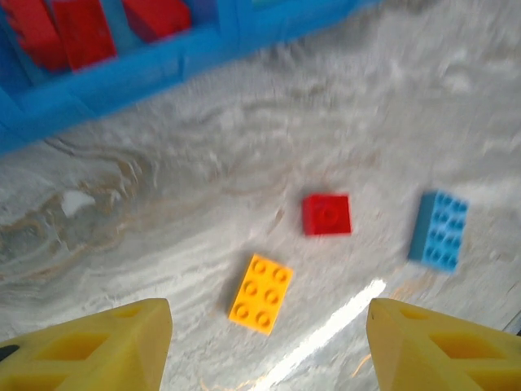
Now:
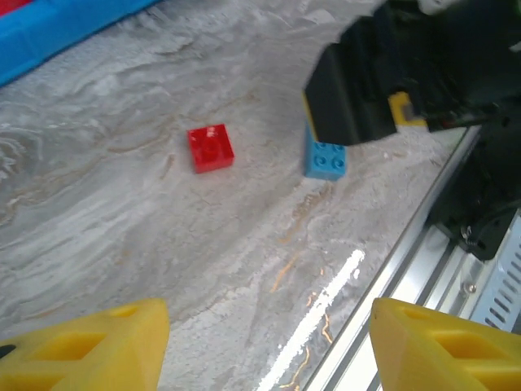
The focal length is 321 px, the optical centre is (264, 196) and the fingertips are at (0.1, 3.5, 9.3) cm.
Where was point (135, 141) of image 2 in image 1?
[249, 185]
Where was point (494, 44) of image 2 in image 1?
out of view
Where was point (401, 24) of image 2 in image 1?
out of view
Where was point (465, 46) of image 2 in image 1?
out of view
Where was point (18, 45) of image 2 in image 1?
[174, 67]
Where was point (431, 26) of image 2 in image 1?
out of view
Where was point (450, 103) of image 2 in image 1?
out of view
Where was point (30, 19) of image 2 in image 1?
[194, 46]
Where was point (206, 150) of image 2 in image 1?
[322, 217]
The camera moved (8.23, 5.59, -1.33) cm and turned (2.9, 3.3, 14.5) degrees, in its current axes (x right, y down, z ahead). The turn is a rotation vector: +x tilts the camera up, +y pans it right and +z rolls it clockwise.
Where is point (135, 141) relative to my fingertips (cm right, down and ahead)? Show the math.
Same point in image 1: (249, 185)
Lens distortion: small
With the camera's turn undone = (249, 185) rotated by (-2.9, -3.3, -14.5) degrees = (230, 208)
Parallax in x = 230 - 135 = 95 px
Pixels from centre = 230 - 264 = -34 px
Depth = (focal length * move right - pixels from centre * move ahead) / parallax = (321 * 8.23 - (-34) * (-1.33)) / 95 = (2641.83 - 45.22) / 95 = 2596.61 / 95 = 27.3 cm
Right of the camera = (x - centre x) * depth / focal length = (135 - 264) * 27.3 / 321 = -11.0 cm
Down from the camera = (y - centre y) * depth / focal length = (141 - 196) * 27.3 / 321 = -4.7 cm
From the fingertips = (right, down, depth) - fingertips = (-11.0, -4.7, 27.3) - (0.1, 3.5, 9.3) = (-11.1, -8.2, 18.0) cm
If I closed now, would that point be between the fingertips? no
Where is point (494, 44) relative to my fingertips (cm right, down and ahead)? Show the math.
Same point in image 1: out of view, so can't triangulate
Depth ≈ 13.7 cm
Right of the camera ≈ 10.0 cm
Down from the camera ≈ -6.6 cm
From the fingertips = (right, down, depth) - fingertips = (10.0, -6.6, 13.7) - (0.1, 3.5, 9.3) = (9.9, -10.1, 4.4) cm
If I closed now, would that point be between the fingertips? no
